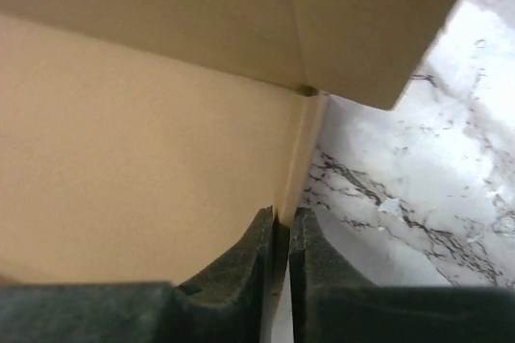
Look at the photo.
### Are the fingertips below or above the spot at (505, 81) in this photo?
below

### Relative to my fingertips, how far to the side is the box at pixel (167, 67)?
left by 5.2 centimetres

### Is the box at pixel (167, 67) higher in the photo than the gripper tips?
yes

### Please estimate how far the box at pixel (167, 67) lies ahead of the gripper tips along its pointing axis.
6.0 centimetres

